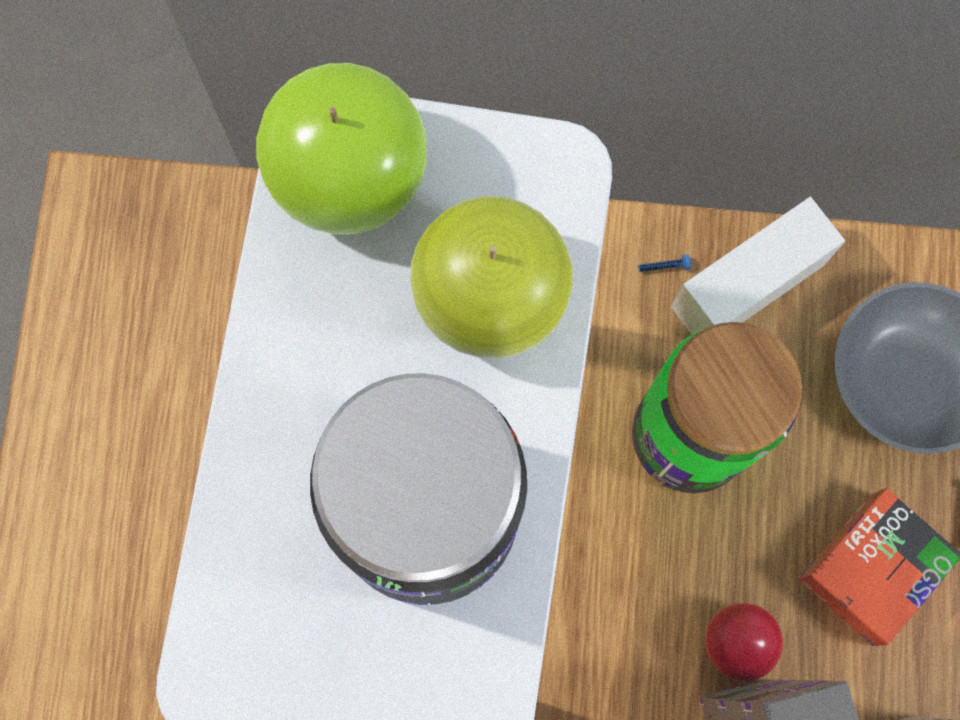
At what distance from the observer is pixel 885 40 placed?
112.8 centimetres

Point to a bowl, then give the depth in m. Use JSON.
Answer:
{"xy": [904, 366], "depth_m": 0.853}

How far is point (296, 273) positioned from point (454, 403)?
0.152m

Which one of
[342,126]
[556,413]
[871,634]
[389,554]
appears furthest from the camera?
[871,634]

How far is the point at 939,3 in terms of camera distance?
106.2 centimetres

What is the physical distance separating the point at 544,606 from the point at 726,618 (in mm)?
261

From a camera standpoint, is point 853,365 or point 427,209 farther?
point 853,365

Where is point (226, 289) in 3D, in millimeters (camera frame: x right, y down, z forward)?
(-153, -42, 864)

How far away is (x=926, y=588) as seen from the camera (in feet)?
2.618

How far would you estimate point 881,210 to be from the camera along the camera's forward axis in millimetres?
1512

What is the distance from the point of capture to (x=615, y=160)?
143.8 cm

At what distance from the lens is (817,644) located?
0.822 metres

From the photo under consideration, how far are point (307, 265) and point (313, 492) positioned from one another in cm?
14.3

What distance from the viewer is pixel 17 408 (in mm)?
848

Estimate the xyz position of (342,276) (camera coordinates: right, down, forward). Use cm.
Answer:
(-5.6, -3.4, 58.7)

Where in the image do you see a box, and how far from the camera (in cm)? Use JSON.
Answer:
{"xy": [880, 567], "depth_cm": 80.0}

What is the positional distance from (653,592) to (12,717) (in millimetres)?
371

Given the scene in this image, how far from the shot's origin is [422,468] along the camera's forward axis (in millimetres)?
456

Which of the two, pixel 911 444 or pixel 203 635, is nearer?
pixel 203 635
